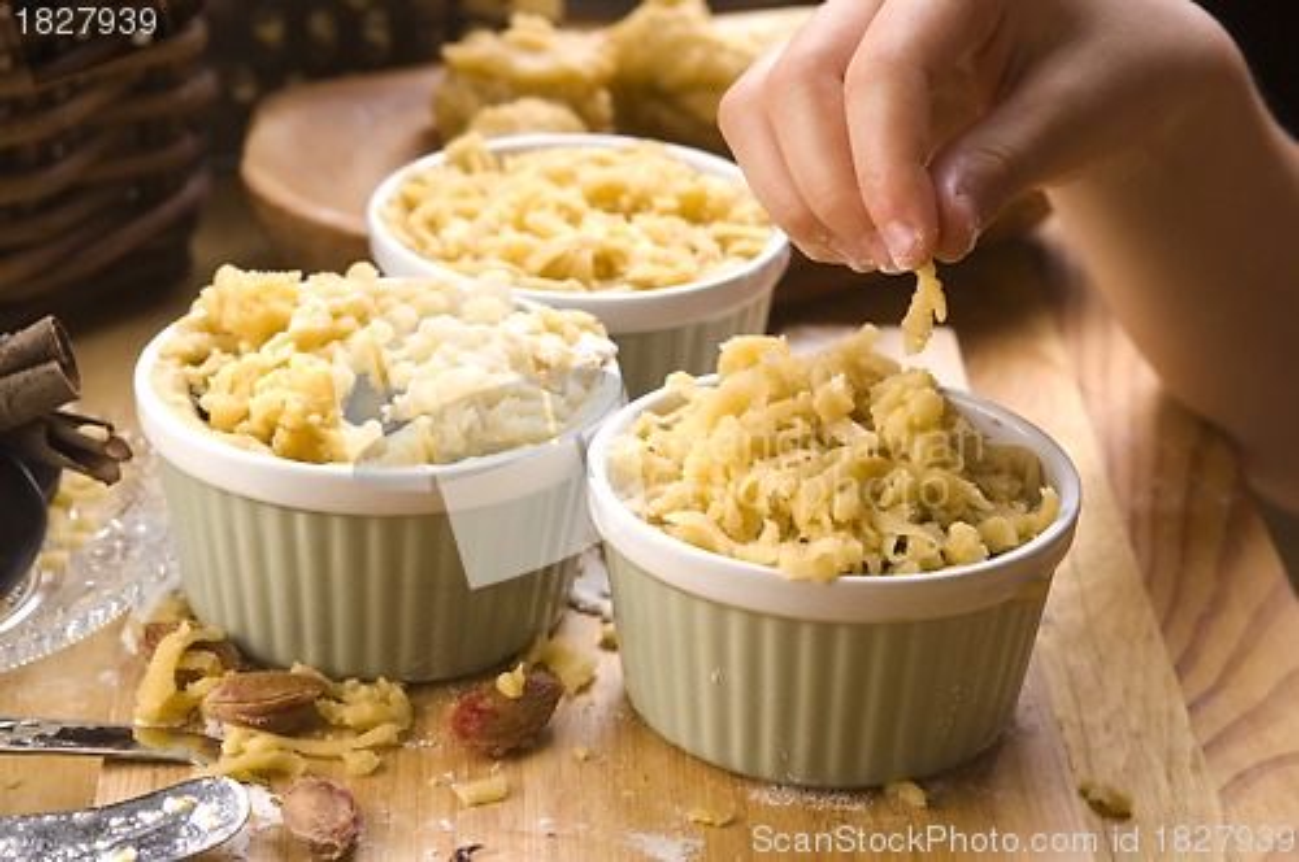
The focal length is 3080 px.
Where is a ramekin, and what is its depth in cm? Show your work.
Position in the image: (827, 640)
Edges: (619, 645), (1035, 634)
Size in pixels = sqrt((1035 - 619)**2 + (645 - 634)**2) = 416 px
Actual size ~ 7.9 cm
Depth = focal length * actual size / size in pixels = 3080 * 7.9 / 416 = 58.5 cm
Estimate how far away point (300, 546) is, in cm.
60.8
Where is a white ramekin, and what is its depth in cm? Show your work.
Position in the image: (643, 312)
Edges: (372, 198), (762, 323)
Size in pixels = sqrt((762 - 372)**2 + (323 - 198)**2) = 410 px
Actual size ~ 9.3 cm
Depth = focal length * actual size / size in pixels = 3080 * 9.3 / 410 = 69.9 cm
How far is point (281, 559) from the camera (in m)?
0.61
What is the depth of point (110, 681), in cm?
62.1
